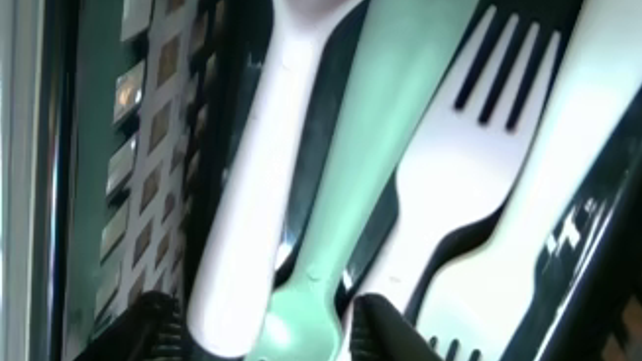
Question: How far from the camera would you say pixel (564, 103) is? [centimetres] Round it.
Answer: 15 cm.

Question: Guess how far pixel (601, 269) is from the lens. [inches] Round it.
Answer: 7 in.

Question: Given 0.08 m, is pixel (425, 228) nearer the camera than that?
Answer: No.

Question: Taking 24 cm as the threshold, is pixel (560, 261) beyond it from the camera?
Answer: No.

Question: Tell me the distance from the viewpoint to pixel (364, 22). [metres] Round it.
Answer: 0.14 m.

